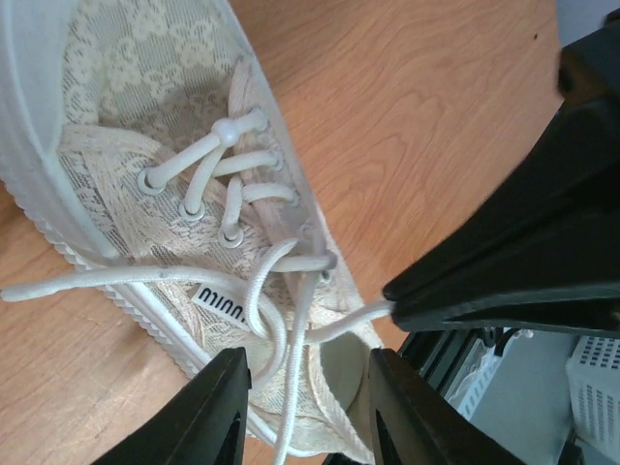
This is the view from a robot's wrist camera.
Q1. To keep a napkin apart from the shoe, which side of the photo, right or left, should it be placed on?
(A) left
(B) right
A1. (B) right

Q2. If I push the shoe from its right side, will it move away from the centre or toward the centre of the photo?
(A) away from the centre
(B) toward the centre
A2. (A) away from the centre

